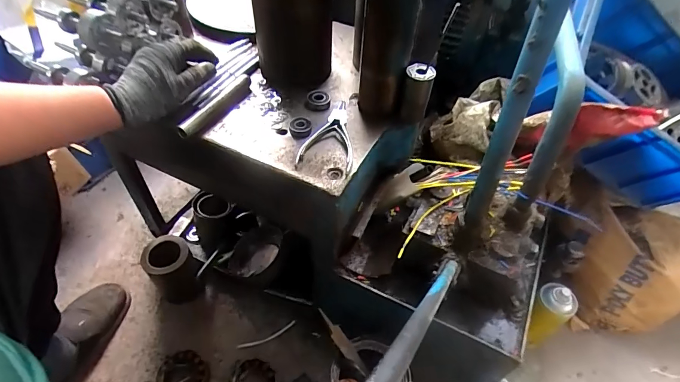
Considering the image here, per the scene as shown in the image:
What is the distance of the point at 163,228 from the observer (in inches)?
34.41

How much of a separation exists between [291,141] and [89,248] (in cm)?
69.3

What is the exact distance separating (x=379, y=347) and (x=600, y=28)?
0.687 meters

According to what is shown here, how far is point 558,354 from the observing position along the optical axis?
2.527 feet

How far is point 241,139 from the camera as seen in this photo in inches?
20.85

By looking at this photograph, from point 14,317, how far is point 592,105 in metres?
0.808

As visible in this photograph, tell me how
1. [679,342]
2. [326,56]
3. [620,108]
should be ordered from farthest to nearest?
[679,342] > [326,56] > [620,108]

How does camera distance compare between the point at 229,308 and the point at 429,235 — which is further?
the point at 229,308

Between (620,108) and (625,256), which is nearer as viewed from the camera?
(620,108)

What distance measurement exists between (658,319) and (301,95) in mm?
800

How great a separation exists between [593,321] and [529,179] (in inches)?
19.34

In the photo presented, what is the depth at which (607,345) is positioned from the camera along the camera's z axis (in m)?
0.788

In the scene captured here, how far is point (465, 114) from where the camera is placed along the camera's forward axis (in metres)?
0.652

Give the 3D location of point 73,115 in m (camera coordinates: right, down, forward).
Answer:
(-0.314, -0.089, 0.460)

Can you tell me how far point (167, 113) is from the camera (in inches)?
20.85

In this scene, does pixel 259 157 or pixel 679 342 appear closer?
pixel 259 157

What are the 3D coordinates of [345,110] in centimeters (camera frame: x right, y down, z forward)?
(0.8, -11.5, 55.2)

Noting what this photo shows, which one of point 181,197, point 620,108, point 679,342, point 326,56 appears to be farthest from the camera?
point 181,197

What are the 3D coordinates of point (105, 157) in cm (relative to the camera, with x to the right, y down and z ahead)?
(-63.1, -8.9, 104.9)

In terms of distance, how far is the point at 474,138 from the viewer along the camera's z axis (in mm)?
631

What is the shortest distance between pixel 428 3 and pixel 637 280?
63.9 centimetres

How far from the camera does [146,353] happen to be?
751 mm

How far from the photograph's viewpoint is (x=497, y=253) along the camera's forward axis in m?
0.514
